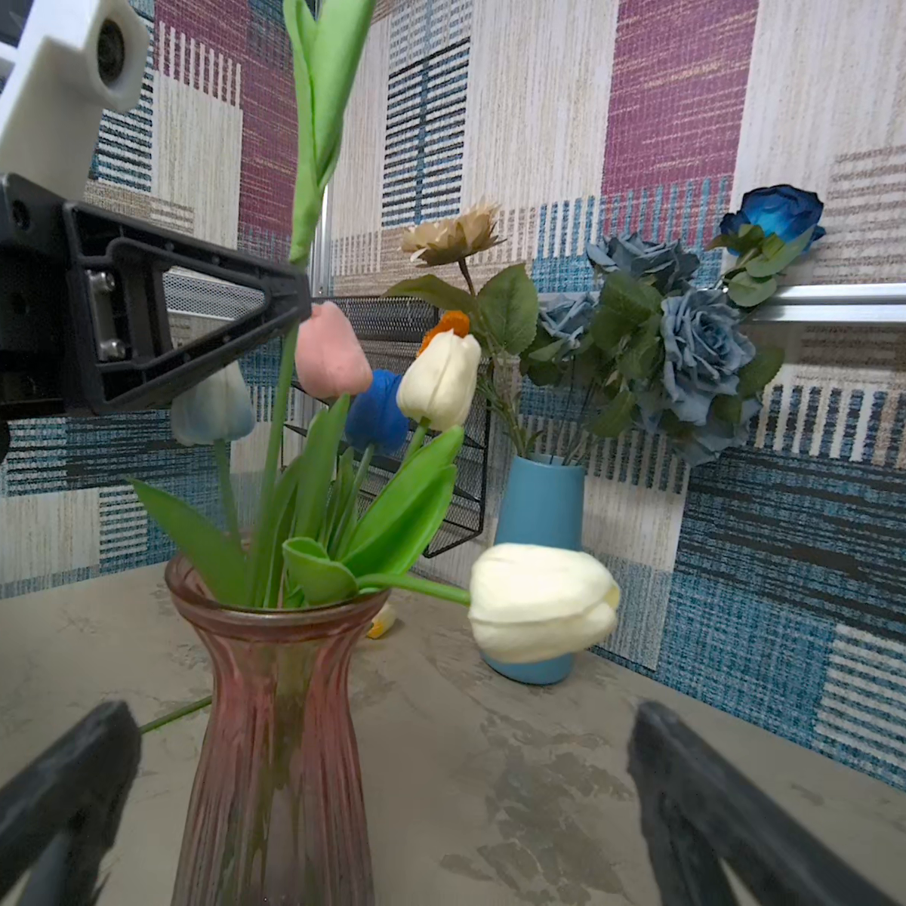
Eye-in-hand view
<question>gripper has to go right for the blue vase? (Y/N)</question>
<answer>Y</answer>
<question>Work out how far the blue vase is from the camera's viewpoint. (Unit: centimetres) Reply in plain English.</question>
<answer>Approximately 50.5 cm.</answer>
